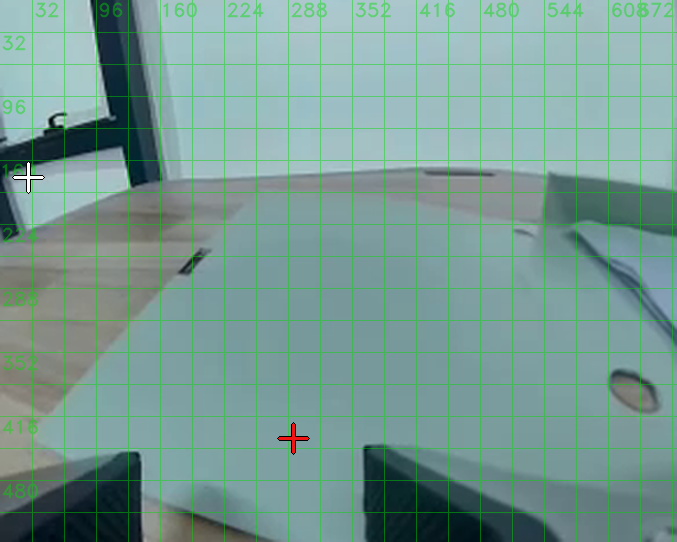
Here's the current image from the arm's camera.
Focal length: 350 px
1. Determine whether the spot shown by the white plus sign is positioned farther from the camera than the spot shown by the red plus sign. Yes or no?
Yes.
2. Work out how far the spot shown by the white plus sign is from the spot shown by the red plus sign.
Around 160.6 cm.
